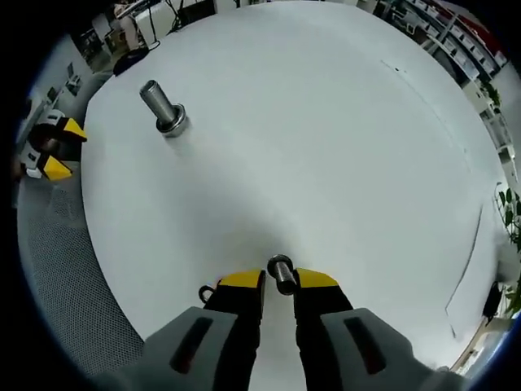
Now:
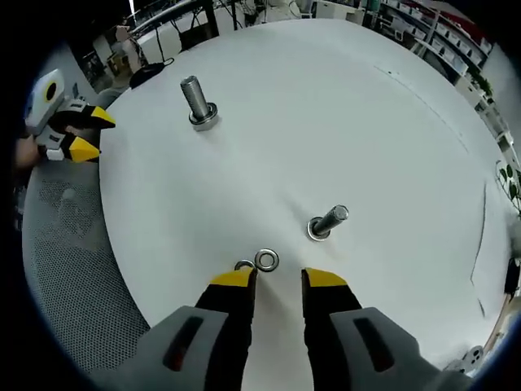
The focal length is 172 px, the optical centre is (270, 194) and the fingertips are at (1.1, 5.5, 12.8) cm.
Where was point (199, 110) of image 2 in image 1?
[165, 115]
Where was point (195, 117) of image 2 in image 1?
[162, 124]
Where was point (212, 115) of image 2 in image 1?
[179, 120]
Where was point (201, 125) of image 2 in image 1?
[169, 132]
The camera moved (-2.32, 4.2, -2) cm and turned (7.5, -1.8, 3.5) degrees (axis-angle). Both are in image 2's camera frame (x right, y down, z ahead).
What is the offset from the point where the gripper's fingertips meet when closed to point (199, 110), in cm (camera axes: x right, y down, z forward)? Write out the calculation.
Same point in image 1: (165, 115)
Lens distortion: significant, but it mostly cancels in the depth
Corrected for the turn = (165, 115) rotated by (-7.5, 1.8, -3.5) degrees = (173, 148)
Shift in y = 148 - 110 = 38 px
Pixels from centre = 148 - 194 = -46 px
Depth = (focal length × move down - pixels from centre × move ahead) / shift = (172 × 4.2 - (-46) × (-2)) / 38 = (722.4 - 92) / 38 = 630.4 / 38 = 16.6 cm
Right of the camera ≈ -8.0 cm
Down from the camera ≈ -9.5 cm
Offset = (right, down, depth) - fingertips = (-8.0, -9.5, 16.6) - (1.1, 5.5, 12.8) = (-9.1, -15.0, 3.8) cm
Would the fingertips close on that exact spot? no
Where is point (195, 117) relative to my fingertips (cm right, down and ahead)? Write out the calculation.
Same point in image 1: (162, 124)
Lens distortion: significant, but it mostly cancels in the depth
Corrected for the turn = (162, 124) rotated by (-7.5, 1.8, -3.5) degrees = (170, 156)
Shift in y = 156 - 117 = 39 px
Pixels from centre = 156 - 194 = -38 px
Depth = (focal length × move down - pixels from centre × move ahead) / shift = (172 × 4.2 - (-38) × (-2)) / 39 = (722.4 - 76) / 39 = 646.4 / 39 = 16.6 cm
Right of the camera ≈ -8.4 cm
Down from the camera ≈ -8.6 cm
Offset = (right, down, depth) - fingertips = (-8.4, -8.6, 16.6) - (1.1, 5.5, 12.8) = (-9.5, -14.1, 3.8) cm
Would the fingertips close on that exact spot? no
